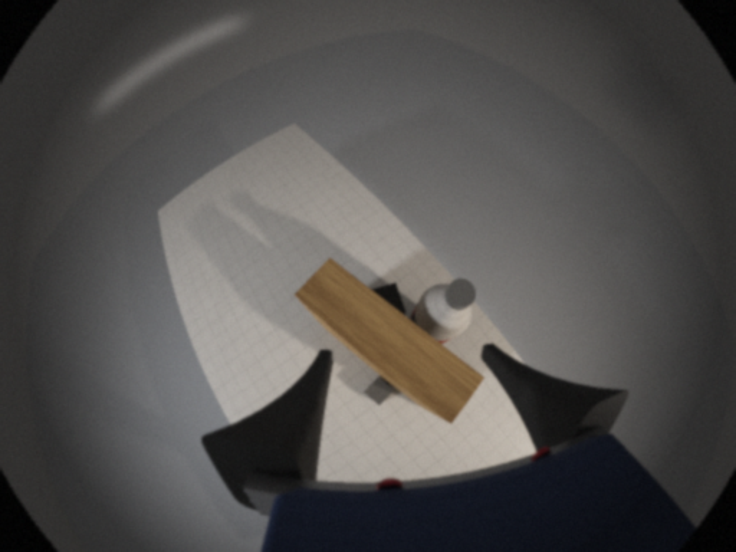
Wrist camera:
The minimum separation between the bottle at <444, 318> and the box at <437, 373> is 0.4 inches.
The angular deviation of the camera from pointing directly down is 23 deg.
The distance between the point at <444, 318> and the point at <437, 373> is 2.3 inches.
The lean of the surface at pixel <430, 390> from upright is 90 deg.
